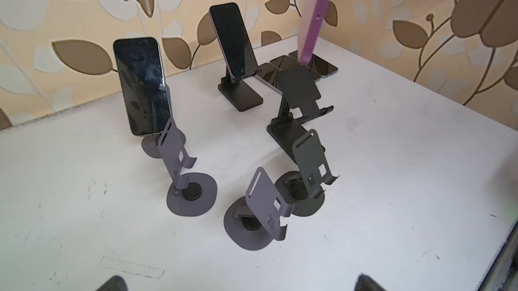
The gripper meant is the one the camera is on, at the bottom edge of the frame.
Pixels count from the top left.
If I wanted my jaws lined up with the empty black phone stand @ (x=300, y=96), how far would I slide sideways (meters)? 0.107 metres right.
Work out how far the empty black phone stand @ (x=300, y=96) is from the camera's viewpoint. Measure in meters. 0.401 metres.
